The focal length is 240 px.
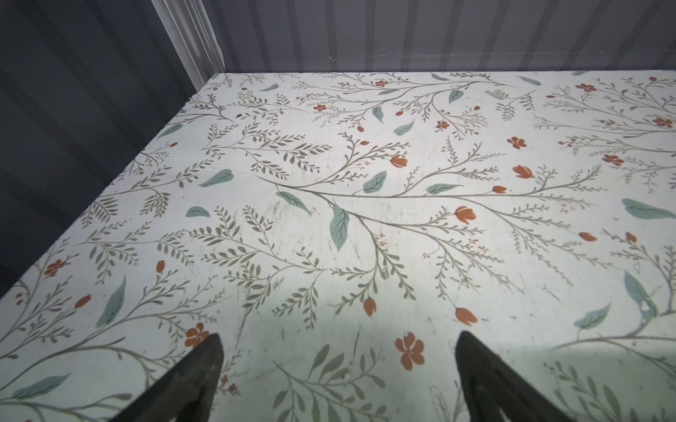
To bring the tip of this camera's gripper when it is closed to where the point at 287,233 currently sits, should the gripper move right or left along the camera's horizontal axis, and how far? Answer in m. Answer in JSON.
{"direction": "left", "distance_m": 0.040}

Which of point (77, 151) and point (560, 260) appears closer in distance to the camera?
point (560, 260)

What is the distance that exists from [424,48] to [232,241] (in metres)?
0.36

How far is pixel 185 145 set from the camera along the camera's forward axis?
0.27 metres

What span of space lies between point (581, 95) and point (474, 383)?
344 millimetres

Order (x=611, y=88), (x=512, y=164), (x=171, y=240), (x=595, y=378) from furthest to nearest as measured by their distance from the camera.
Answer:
(x=611, y=88), (x=512, y=164), (x=171, y=240), (x=595, y=378)

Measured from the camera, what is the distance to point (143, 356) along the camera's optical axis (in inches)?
5.58

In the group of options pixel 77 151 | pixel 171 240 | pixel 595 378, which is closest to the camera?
pixel 595 378

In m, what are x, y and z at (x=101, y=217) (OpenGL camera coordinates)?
(-0.210, -0.005, -0.210)

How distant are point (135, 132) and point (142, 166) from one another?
87 mm

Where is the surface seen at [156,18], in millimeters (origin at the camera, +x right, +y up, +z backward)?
(-247, 245, -322)

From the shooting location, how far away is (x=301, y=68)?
0.40m

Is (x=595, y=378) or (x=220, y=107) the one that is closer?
(x=595, y=378)

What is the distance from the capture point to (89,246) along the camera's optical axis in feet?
0.63

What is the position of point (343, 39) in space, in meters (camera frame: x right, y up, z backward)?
(0.008, 0.242, -0.359)

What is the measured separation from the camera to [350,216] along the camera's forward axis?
0.19 meters

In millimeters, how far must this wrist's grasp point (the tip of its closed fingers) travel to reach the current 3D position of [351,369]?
48

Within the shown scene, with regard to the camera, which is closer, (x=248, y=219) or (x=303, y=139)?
(x=248, y=219)

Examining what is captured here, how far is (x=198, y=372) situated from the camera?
0.08m

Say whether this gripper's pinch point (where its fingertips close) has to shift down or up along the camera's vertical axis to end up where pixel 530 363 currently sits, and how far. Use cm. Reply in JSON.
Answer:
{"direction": "down", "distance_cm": 2.5}

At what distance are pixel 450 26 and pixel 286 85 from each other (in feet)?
0.79

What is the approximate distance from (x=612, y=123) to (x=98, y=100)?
537 millimetres

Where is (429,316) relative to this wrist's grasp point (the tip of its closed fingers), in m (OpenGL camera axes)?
(0.056, -0.009, -0.050)

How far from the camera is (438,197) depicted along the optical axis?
0.648ft

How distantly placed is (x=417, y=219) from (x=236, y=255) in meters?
0.14

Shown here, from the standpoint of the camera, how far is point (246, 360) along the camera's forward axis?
0.14 m

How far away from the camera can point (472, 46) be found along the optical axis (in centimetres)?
34.2
